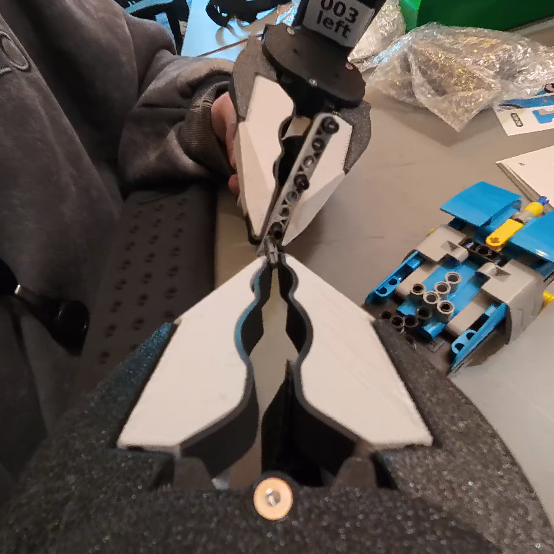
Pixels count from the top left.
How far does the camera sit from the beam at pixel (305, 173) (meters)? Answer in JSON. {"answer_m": 0.138}
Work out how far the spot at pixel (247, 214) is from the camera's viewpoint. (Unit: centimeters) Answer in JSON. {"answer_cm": 16.2}
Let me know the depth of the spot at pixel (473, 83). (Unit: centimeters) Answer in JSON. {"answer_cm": 27.7}
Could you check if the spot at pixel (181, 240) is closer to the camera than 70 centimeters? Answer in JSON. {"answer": true}
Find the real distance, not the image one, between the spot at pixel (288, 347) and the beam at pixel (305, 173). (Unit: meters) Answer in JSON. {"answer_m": 0.122}
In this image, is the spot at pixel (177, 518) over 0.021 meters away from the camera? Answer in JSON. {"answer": true}
